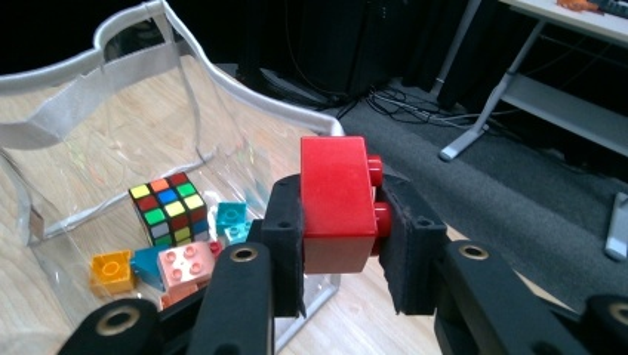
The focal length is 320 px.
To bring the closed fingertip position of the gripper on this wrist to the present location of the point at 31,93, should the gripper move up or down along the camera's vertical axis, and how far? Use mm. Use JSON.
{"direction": "up", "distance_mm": 56}

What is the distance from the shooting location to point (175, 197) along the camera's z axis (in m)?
0.312

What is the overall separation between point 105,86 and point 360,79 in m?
1.555

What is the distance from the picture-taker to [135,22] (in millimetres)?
261

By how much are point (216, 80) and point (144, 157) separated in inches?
10.42

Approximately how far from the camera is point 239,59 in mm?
1642

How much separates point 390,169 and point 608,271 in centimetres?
93.5

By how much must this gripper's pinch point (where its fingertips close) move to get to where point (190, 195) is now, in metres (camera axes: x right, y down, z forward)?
(-0.130, 0.012, 0.204)

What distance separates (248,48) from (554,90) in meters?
1.485

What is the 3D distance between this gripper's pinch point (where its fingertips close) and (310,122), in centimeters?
7.6

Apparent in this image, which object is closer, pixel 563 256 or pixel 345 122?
pixel 563 256

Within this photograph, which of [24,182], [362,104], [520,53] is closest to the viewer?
[24,182]

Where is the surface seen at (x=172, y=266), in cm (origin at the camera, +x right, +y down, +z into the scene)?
(-11.9, 7.6, 27.0)

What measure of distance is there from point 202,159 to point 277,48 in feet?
4.368

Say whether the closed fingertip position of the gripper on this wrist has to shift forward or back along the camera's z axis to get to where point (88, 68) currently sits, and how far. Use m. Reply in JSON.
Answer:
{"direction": "forward", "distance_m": 0.101}

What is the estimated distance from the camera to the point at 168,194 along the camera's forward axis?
312 mm

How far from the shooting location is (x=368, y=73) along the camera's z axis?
1738 mm

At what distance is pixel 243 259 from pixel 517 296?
0.051 meters

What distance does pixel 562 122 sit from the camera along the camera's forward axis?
5.075 feet

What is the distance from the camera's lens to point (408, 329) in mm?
315

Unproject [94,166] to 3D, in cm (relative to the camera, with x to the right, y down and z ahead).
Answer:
(-27.0, -1.4, 39.4)

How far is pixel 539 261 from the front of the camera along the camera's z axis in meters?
1.253

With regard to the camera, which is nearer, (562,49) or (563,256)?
(563,256)

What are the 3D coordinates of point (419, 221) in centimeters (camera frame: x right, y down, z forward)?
(2.5, 1.0, 7.5)

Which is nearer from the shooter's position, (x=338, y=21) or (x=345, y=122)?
(x=338, y=21)

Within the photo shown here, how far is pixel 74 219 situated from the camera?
0.337 meters

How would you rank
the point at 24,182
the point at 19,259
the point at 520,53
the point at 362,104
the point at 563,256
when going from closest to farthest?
1. the point at 24,182
2. the point at 19,259
3. the point at 563,256
4. the point at 520,53
5. the point at 362,104
